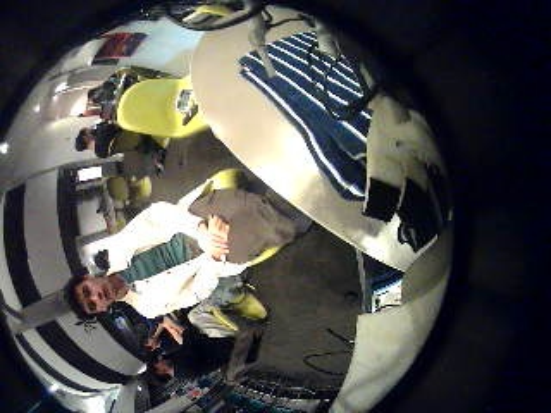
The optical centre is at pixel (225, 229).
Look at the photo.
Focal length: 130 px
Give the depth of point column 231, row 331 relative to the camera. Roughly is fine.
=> 92 centimeters
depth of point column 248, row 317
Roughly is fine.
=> 124 centimeters
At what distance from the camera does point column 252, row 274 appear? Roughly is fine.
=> 125 centimeters
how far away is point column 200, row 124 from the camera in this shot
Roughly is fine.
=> 56 centimeters
